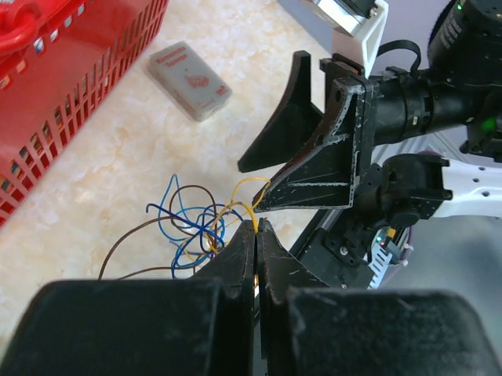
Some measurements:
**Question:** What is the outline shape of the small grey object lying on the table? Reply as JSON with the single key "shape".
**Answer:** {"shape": "rectangle"}

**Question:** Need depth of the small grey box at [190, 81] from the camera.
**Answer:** 17.3 in

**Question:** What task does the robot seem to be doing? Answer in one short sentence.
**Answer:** It seems to be picking up or handling a bunch of thin wires.

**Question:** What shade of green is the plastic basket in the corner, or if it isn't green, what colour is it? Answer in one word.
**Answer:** Red

